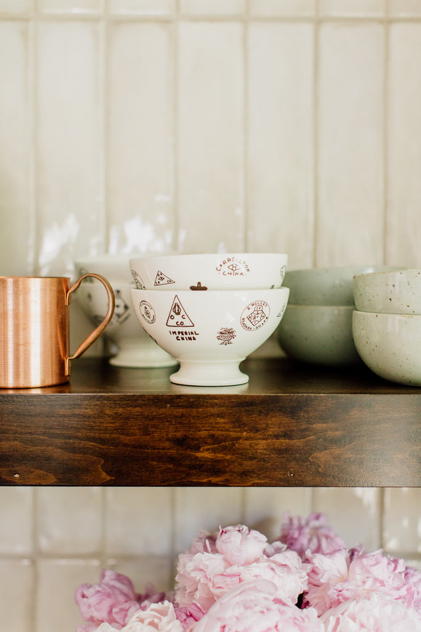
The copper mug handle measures 0.039 metres across.
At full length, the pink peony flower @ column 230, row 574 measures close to 0.110 metres.
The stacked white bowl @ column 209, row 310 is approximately 0.121 metres in width.
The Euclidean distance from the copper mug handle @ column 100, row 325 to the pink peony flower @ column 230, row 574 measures 0.234 metres.
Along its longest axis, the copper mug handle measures 0.089 metres.
